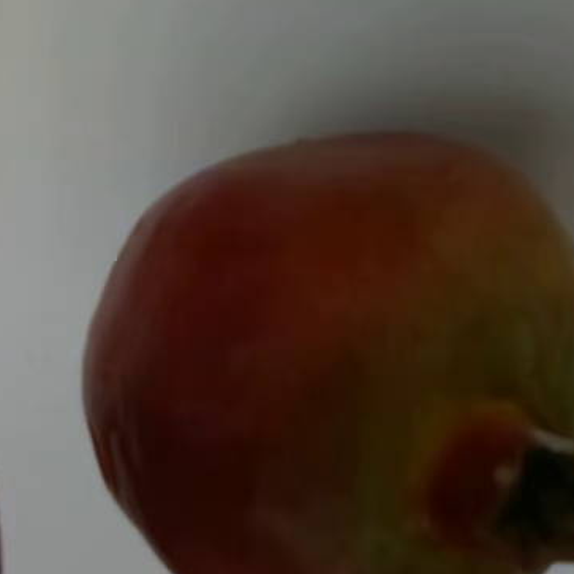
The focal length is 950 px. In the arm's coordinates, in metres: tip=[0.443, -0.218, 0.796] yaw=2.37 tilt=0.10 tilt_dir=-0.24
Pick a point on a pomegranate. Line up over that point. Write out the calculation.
Pomegranate: pixel (351, 362)
Going straight down, the gripper lands at: (353, 486)
Error right in the picture ~ 0.000 m
Error up in the picture ~ 0.021 m
Picture right, in the arm's axes = (cos(yaw), sin(yaw)) = (cos(2.37), sin(2.37)) = (-0.717, 0.697)
Picture up, in the arm's axes = (-sin(yaw), cos(yaw)) = (-0.697, -0.717)
Move = error right * picture right + error up * picture up = 0.000 * (-0.717, 0.697) + 0.021 * (-0.697, -0.717) = (-0.015, -0.015) m
Target = tip + move = (0.443, -0.218) + (-0.015, -0.015) = (0.428, -0.233) m
Length of the move = sqrt((-0.015)**2 + (-0.015)**2) = 0.021 m
Lined up to begin with (within 0.02 m)? 0.021 >= 0.02, so no
